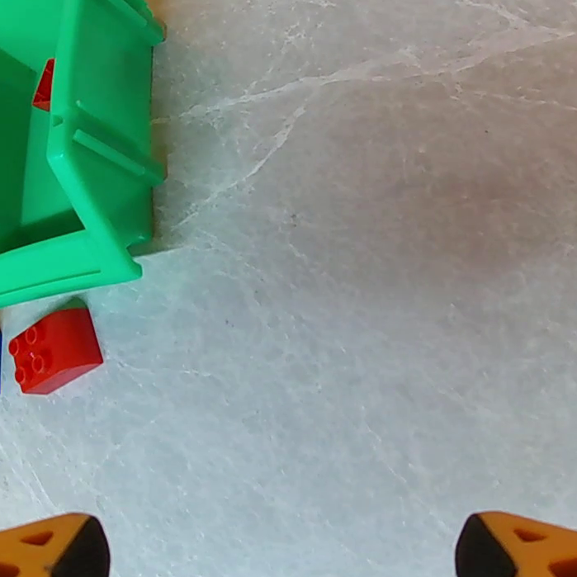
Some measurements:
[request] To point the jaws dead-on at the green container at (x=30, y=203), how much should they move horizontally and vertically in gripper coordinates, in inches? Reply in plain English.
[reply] In gripper coordinates, pointing the fingers straight at the green container at (x=30, y=203) calls for a shift of 5.6 in left and 1.2 in down.
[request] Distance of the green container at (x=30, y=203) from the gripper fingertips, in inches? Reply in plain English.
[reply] The green container at (x=30, y=203) lies roughly 10.8 in from the fingertips.
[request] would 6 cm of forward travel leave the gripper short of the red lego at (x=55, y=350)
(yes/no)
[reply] Yes
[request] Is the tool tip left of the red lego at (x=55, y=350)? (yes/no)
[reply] No
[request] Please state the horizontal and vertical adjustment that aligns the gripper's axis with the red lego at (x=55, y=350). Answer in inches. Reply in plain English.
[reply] The in-plane displacement from the gripper axis to the red lego at (x=55, y=350) amounts to 4.2 in left and 3.0 in down.
